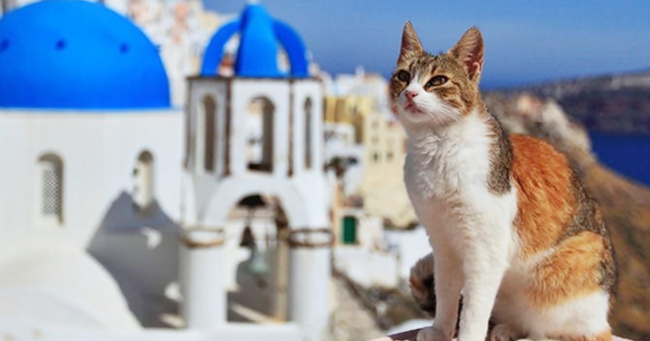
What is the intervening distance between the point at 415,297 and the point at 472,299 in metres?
0.67

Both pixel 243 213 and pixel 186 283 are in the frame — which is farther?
pixel 243 213

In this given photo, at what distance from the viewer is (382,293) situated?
14.4 meters

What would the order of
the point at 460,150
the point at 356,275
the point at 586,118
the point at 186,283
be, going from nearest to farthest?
the point at 460,150 → the point at 186,283 → the point at 356,275 → the point at 586,118

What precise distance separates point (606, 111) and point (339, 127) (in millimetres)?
17422

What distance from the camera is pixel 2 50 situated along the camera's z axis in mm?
10851

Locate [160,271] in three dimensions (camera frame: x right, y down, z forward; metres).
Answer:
(-1.97, 1.21, 11.10)

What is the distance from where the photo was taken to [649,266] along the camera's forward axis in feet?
38.0

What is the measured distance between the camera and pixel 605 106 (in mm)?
14827

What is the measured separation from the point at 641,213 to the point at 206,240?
234 inches

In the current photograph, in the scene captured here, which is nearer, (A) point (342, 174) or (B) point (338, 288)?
(B) point (338, 288)

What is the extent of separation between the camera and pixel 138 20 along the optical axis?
34.4 m

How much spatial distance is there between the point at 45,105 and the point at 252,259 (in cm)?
299

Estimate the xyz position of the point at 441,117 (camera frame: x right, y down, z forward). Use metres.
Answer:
(0.31, -0.14, 2.46)

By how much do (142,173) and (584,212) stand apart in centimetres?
951

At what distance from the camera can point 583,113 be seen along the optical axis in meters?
18.0

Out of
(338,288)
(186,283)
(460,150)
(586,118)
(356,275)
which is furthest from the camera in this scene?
(586,118)

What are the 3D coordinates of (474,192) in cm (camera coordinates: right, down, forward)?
(40, 6, 247)

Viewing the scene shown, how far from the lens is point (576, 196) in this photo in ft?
8.90

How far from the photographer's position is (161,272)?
11112 millimetres

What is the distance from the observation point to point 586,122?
79.7 feet

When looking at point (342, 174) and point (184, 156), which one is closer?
point (184, 156)

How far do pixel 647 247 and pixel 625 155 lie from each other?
15.8 m
